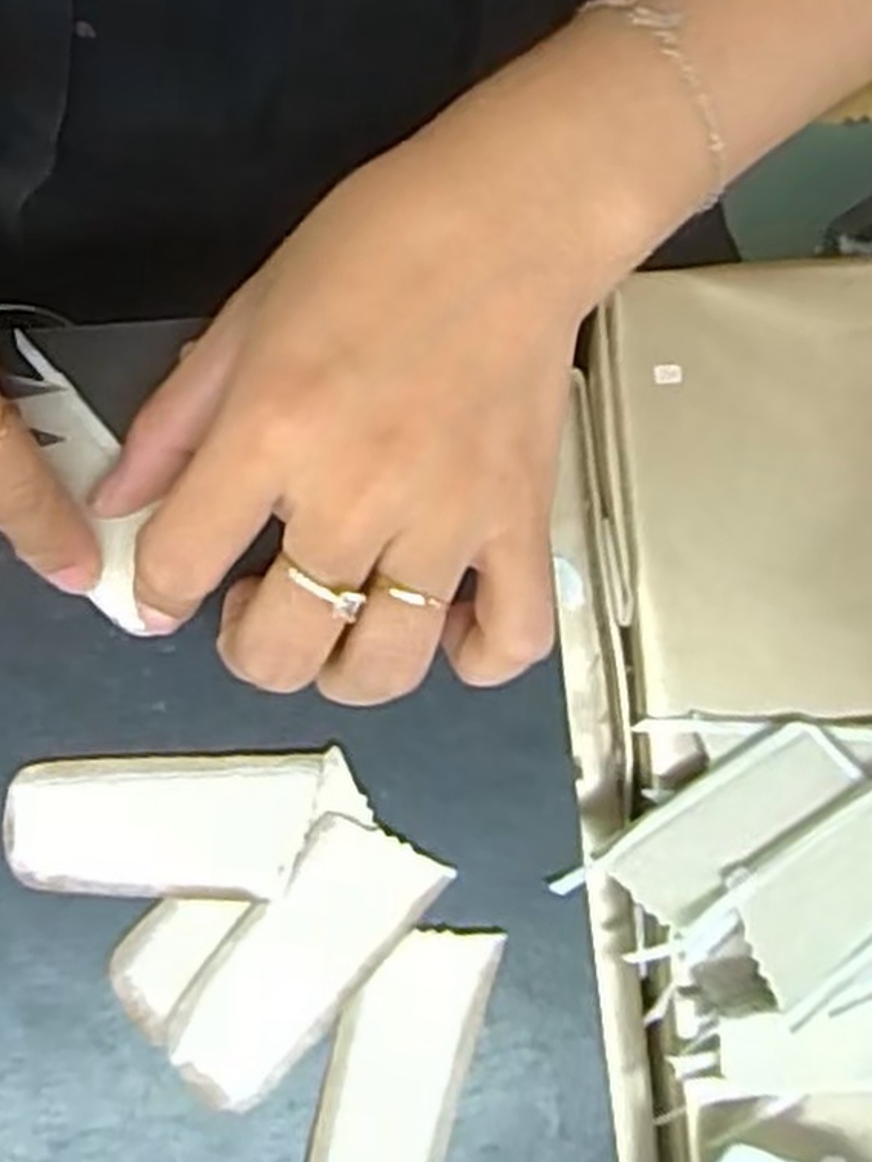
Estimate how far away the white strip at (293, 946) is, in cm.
26.5
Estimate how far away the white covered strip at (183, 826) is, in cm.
26.7
